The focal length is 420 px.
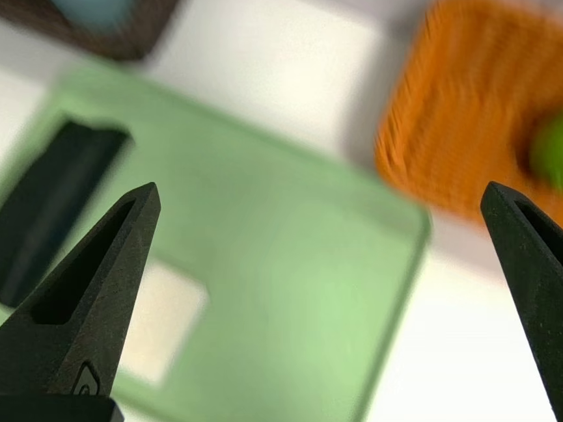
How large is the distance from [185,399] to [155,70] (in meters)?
0.313

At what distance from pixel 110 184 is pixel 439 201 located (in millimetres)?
289

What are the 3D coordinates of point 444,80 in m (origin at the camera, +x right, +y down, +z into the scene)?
(0.166, -0.132, 0.428)

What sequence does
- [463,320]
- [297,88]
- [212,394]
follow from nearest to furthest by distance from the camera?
[212,394] → [463,320] → [297,88]

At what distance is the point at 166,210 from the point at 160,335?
0.114 meters

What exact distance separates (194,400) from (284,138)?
0.249m

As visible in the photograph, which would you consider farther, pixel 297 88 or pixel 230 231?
pixel 297 88

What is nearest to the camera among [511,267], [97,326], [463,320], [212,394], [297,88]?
[97,326]

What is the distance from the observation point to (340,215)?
0.396 metres

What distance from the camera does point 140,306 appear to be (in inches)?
13.45

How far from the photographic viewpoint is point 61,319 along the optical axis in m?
0.080

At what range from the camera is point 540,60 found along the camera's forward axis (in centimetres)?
38.1

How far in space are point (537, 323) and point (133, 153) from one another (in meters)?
0.376

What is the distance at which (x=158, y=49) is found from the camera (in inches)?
17.06

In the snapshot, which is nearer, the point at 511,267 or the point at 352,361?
the point at 511,267

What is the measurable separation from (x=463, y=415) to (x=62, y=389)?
14.90 inches

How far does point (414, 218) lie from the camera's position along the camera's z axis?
0.398 meters

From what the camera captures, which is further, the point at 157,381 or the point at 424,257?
the point at 424,257

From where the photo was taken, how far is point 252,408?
13.82 inches

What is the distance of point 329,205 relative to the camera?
398mm

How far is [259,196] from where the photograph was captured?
0.397 metres

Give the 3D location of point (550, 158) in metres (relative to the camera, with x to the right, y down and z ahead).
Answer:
(0.236, -0.046, 0.367)

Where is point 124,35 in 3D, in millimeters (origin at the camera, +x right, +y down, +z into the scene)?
(-135, -151, 363)
